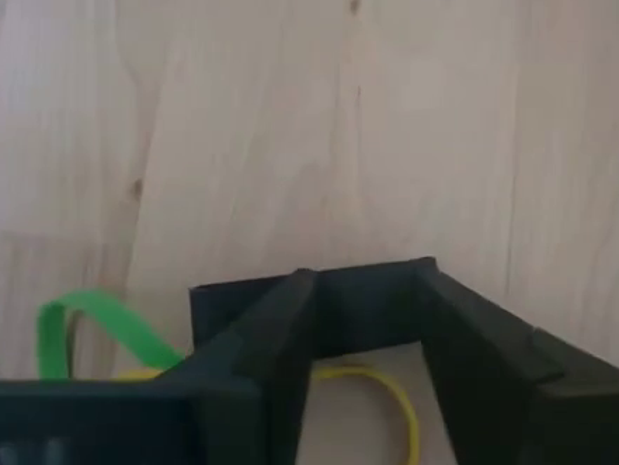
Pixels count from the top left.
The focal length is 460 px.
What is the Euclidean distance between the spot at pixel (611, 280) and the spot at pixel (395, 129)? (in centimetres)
It comes to 6 centimetres.
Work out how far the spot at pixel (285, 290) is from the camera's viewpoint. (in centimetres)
About 9 centimetres from the camera.
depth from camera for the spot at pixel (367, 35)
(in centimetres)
I'd estimate 11 centimetres.
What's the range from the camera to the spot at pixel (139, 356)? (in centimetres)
9 centimetres or so.
